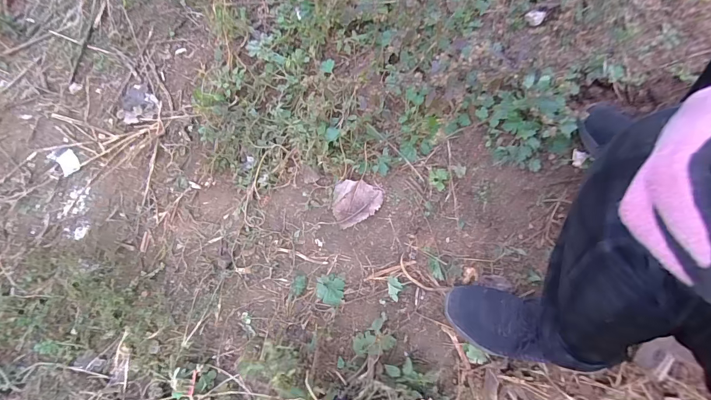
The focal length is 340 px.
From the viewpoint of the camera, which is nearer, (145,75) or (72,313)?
(72,313)

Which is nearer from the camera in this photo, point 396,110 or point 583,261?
point 583,261

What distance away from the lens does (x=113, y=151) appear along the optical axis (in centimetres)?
71.2

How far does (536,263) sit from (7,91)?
117.8 cm

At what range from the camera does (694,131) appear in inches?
5.41

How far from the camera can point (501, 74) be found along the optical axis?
0.69 meters

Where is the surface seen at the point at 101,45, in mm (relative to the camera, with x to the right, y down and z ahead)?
(-603, -366, 818)

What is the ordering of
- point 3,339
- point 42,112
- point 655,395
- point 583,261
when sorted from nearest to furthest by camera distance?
point 583,261, point 655,395, point 3,339, point 42,112

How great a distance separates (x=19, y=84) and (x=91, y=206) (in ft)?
1.28

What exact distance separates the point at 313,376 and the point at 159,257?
1.147ft

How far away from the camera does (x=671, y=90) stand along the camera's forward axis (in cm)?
67.5

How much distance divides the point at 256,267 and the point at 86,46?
70.3 cm

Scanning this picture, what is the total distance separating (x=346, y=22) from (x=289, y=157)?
1.034 ft

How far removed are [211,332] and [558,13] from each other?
93.7 cm

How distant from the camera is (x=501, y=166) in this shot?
658mm

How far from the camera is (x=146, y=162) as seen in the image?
69.5 cm

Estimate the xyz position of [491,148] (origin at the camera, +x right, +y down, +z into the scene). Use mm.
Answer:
(264, -100, 666)

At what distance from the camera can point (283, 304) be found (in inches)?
22.95

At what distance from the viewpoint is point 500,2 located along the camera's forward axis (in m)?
0.76

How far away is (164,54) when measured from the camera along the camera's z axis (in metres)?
0.80

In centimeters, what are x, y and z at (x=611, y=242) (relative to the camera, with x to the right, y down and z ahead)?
(17.4, 2.9, 23.3)

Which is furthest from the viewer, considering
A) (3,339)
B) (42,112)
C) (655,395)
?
(42,112)
